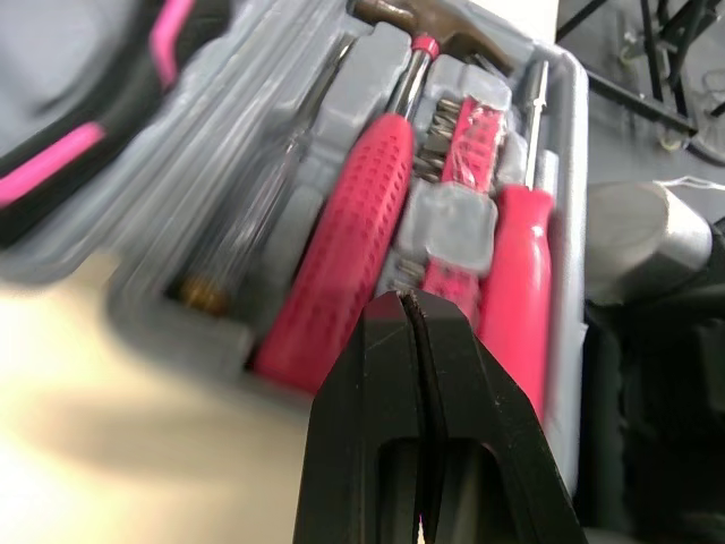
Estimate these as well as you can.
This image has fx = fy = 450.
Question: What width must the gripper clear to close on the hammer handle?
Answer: 21mm

